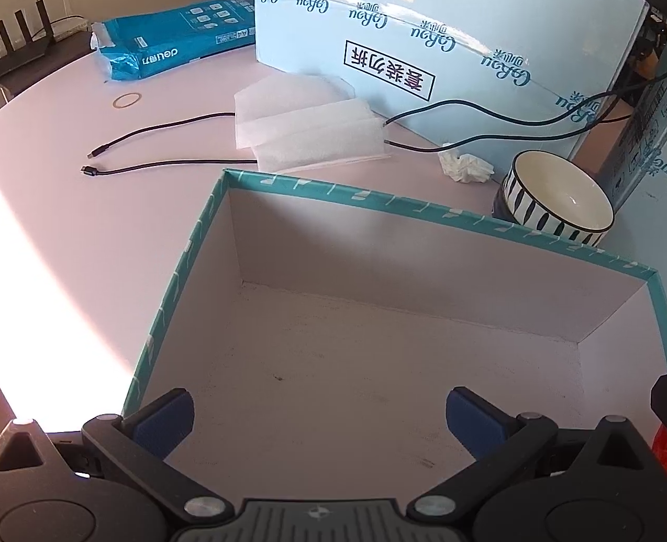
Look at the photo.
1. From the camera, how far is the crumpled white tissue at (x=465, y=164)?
39.6 centimeters
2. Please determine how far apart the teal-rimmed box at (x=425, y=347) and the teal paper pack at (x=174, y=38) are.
59.2 centimeters
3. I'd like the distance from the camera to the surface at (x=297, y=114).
41.1 centimeters
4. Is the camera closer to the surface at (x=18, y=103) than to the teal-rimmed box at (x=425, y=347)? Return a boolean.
False
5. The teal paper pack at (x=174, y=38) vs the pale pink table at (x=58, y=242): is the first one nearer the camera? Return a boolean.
False
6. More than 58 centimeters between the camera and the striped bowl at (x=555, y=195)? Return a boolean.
False
